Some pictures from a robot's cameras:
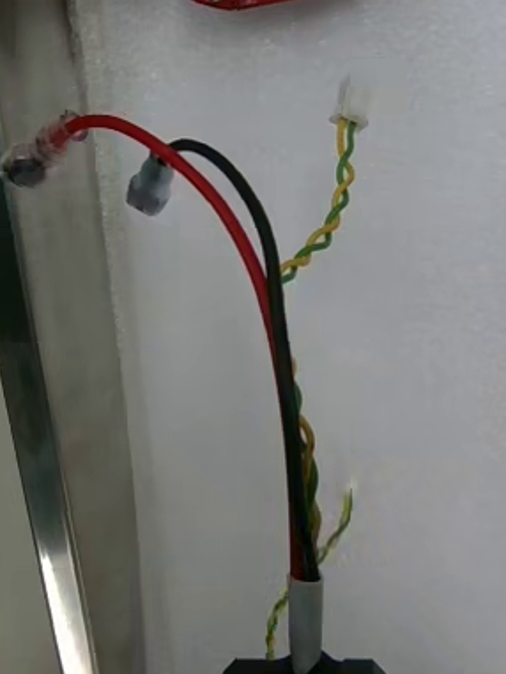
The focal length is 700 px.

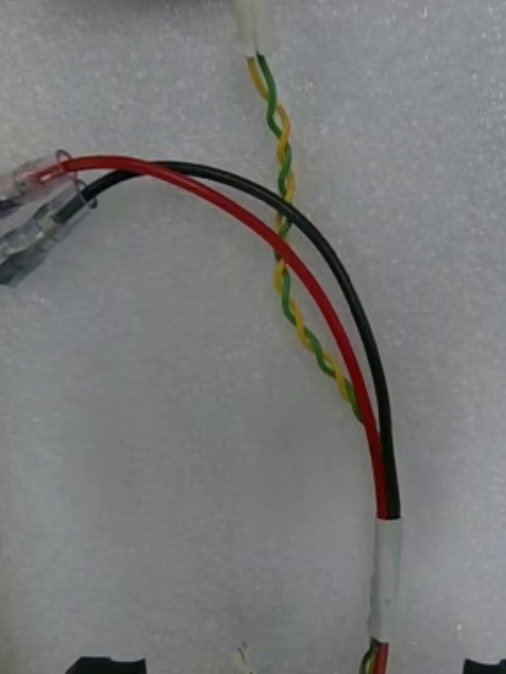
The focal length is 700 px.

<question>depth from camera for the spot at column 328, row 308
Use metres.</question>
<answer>Roughly 0.110 meters</answer>
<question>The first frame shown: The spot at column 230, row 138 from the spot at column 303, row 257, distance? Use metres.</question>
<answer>Roughly 0.034 meters</answer>
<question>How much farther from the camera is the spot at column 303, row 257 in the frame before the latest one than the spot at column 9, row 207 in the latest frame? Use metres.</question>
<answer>0.058 meters</answer>
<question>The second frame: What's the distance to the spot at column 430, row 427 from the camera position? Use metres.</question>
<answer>Roughly 0.116 meters</answer>
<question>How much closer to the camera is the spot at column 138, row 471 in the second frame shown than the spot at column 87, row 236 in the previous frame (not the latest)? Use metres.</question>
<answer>0.055 meters</answer>
